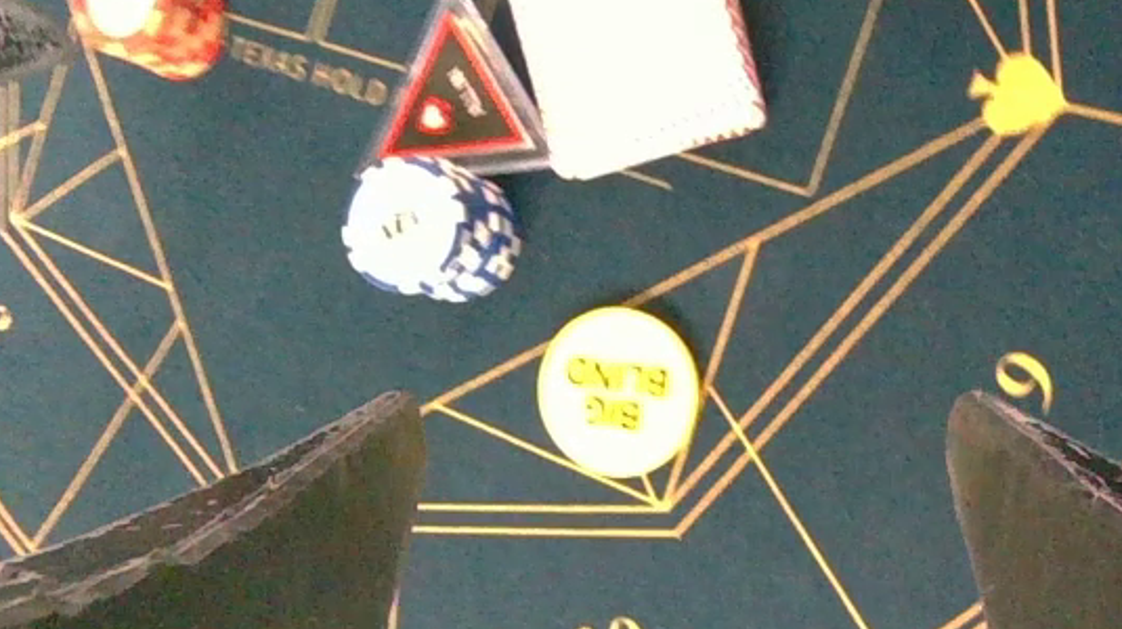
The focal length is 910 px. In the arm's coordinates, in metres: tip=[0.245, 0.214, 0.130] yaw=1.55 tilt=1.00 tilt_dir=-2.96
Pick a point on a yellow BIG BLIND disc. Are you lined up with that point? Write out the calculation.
Yellow BIG BLIND disc: pixel (619, 386)
Going straight down, the gripper lands at: (814, 398)
Error right in the picture ≈ -0.057 m
Error up in the picture ≈ 0.004 m
Picture right, in the arm's axes = (cos(yaw), sin(yaw)) = (cos(1.55), sin(1.55)) = (0.021, 1.000)
Picture up, in the arm's axes = (-sin(yaw), cos(yaw)) = (-1.000, 0.021)
Move = error right × picture right + error up × picture up = -0.057 × (0.021, 1.000) + 0.004 × (-1.000, 0.021) = (-0.005, -0.057) m
Target = tip + move = (0.245, 0.214) + (-0.005, -0.057) = (0.240, 0.157) m
Distance to move = √((-0.005)² + (-0.057)²) = 0.057 m
Lined up (within 0.02 m)? 0.057 ≥ 0.02, so no
